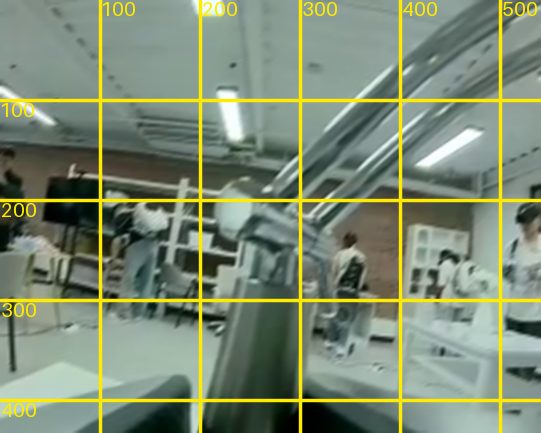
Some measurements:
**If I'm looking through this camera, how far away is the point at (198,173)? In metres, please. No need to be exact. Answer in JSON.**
{"value_m": 4.7}

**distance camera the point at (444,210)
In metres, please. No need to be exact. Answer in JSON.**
{"value_m": 5.1}

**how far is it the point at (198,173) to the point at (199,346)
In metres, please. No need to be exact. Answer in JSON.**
{"value_m": 2.7}

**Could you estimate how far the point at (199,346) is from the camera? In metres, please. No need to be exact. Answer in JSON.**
{"value_m": 3.0}

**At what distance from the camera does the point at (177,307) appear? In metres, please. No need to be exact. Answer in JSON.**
{"value_m": 4.1}

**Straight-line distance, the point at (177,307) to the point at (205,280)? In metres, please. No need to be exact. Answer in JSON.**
{"value_m": 0.6}

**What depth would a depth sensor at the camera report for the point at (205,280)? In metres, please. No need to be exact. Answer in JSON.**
{"value_m": 4.1}

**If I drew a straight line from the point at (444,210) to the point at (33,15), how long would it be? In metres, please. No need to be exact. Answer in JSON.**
{"value_m": 6.1}

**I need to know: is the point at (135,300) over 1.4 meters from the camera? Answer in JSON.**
{"value": true}

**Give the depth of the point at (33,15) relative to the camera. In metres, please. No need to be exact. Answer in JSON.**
{"value_m": 1.9}

